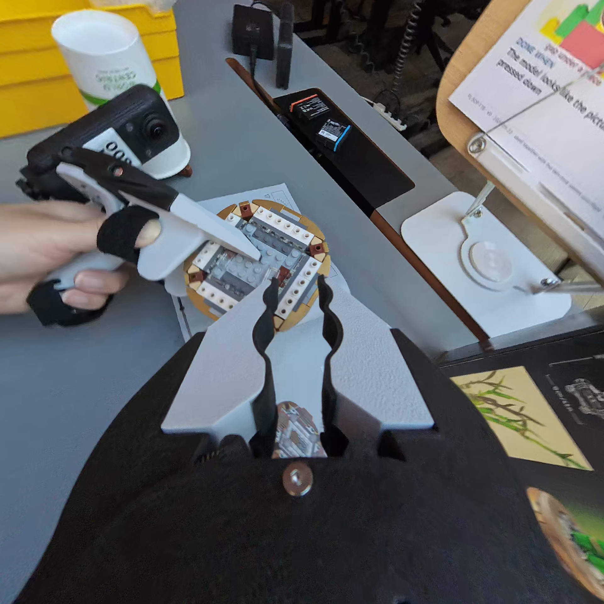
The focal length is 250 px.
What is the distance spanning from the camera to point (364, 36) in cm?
181.3

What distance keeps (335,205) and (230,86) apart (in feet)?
0.888

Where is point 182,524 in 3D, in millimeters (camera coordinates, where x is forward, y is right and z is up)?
(44, -21, -39)

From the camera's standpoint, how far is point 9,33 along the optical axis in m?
0.236

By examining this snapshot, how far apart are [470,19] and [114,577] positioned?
2494 mm

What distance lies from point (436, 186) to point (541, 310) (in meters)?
0.231

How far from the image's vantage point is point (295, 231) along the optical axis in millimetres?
186

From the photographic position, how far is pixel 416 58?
6.775 feet

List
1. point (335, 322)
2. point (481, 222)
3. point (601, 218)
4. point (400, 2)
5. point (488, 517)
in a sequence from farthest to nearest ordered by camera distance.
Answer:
point (400, 2) > point (481, 222) > point (601, 218) > point (335, 322) > point (488, 517)

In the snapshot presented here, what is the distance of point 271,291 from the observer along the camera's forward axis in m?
0.127

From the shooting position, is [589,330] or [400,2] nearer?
[589,330]

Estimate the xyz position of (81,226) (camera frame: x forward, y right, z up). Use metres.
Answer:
(0.154, -0.134, 0.046)

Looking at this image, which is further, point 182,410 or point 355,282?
point 355,282

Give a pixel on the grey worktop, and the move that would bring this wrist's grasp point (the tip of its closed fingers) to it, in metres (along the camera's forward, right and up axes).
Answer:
(81, 376), offset (0.068, -0.191, -0.078)

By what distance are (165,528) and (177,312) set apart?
0.225 m

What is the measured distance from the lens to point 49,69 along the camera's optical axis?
271 millimetres

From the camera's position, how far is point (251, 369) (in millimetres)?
79

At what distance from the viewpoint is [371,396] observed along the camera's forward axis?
2.78 inches
